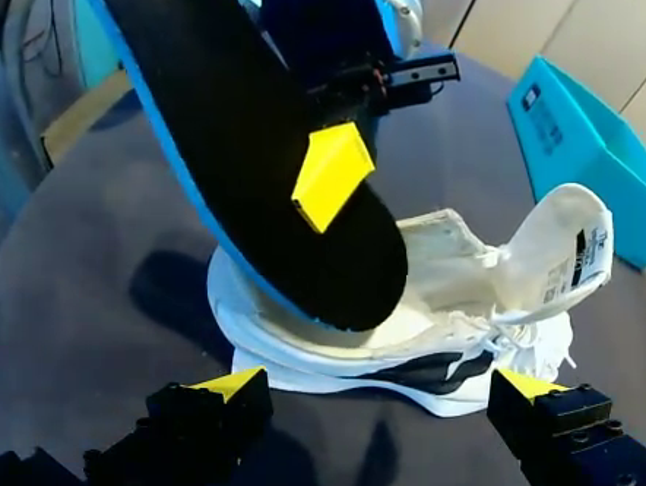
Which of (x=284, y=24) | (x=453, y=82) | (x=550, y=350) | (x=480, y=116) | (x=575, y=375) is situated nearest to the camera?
(x=284, y=24)

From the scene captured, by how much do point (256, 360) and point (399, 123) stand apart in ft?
1.164

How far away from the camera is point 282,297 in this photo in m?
0.101

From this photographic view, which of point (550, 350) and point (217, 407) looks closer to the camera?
point (217, 407)

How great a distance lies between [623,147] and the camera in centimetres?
41.9

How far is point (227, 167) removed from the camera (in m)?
0.089

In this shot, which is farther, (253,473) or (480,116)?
(480,116)

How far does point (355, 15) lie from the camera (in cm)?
13.7

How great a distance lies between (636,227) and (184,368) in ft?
1.931

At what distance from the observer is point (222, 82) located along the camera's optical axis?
0.285 feet

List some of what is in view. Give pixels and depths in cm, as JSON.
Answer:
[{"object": "insole", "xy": [230, 120], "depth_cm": 9.0}]

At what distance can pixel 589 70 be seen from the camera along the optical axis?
47.32 inches

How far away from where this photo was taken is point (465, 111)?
0.465 metres

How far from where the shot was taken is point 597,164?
0.253 metres

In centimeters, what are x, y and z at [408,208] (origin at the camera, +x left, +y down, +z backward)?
(-8.8, -3.6, -31.1)

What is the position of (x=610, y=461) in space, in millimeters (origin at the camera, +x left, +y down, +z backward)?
(-57, 46, -30)

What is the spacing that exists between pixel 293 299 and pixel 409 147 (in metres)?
0.326

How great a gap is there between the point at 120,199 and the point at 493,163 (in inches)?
18.81
